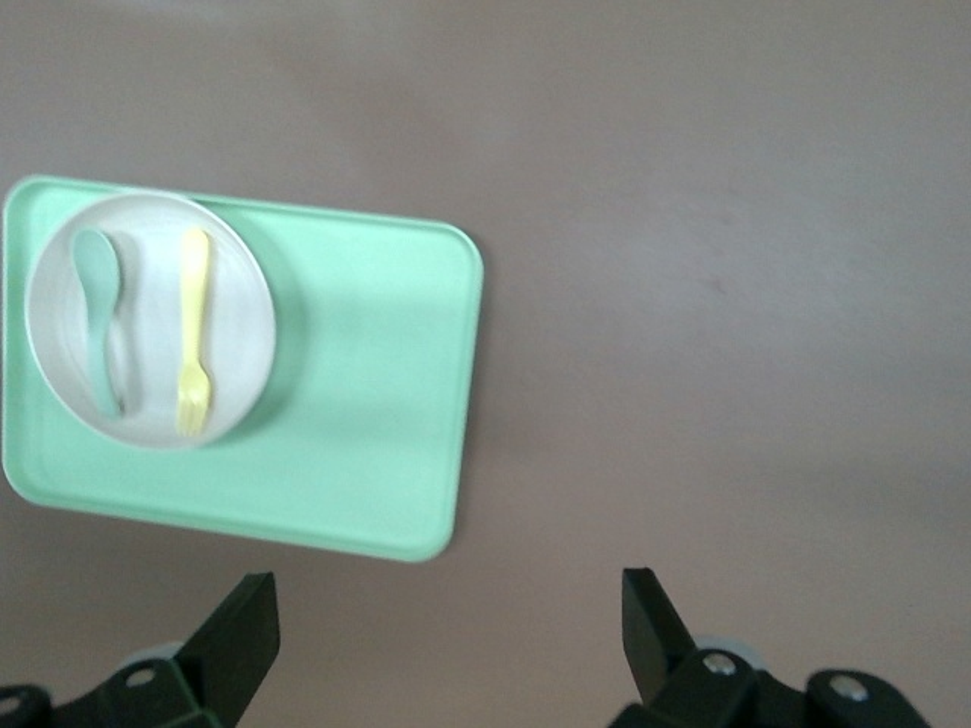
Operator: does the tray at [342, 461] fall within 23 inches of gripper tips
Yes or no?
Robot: Yes.
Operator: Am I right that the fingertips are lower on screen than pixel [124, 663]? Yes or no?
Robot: No.
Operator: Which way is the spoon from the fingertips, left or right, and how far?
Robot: Left by 11.4 inches.
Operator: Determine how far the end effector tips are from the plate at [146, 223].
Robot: Around 16.5 inches.
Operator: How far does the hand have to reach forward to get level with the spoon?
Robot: Around 11.7 inches.
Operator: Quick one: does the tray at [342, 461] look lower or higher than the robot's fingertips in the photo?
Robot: Higher.
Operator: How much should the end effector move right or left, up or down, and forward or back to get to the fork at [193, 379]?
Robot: Left by 8.7 inches / up by 0.6 inches / forward by 12.0 inches.
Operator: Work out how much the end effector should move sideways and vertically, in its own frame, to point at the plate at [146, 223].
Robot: Left by 9.9 inches / up by 5.4 inches.
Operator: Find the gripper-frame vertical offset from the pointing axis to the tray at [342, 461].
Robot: Down by 2.0 inches.
